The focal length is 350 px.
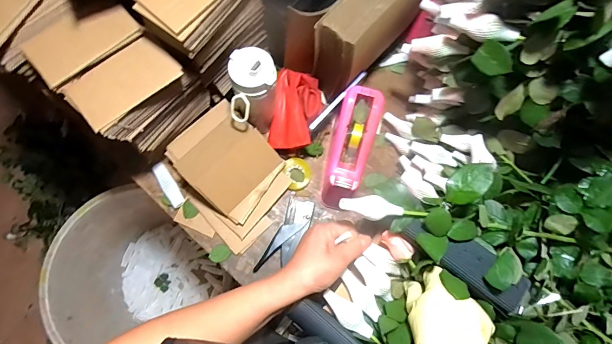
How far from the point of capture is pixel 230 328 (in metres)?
0.392

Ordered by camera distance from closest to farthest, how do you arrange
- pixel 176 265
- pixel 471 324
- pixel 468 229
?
pixel 471 324 < pixel 468 229 < pixel 176 265

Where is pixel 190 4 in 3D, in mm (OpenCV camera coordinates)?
(-159, -231, 480)

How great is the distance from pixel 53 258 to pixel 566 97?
1.288 m

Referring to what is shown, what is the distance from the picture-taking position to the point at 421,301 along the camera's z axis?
0.439m

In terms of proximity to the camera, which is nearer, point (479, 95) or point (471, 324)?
point (471, 324)

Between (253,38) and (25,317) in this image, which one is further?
(25,317)

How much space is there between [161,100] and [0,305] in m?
1.487

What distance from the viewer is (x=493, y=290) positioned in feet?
1.410

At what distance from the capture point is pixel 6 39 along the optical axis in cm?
46.5

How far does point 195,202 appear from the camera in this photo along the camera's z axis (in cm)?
64.3

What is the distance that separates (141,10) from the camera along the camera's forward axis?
443 millimetres

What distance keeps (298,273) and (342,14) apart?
37.4cm

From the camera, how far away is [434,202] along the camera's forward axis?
1.485 feet

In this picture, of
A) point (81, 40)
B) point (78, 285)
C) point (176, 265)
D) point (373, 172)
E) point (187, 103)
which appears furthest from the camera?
point (176, 265)

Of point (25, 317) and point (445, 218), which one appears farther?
point (25, 317)

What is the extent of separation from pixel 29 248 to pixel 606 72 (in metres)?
1.811

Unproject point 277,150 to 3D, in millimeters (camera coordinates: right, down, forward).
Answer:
(-52, -40, 630)

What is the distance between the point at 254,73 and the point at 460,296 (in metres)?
0.413

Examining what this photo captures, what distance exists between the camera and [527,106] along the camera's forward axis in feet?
1.622

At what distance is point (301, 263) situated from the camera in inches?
17.00

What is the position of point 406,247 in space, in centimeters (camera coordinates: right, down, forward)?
(13.5, 10.2, 46.9)

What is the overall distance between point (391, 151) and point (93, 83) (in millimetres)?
507
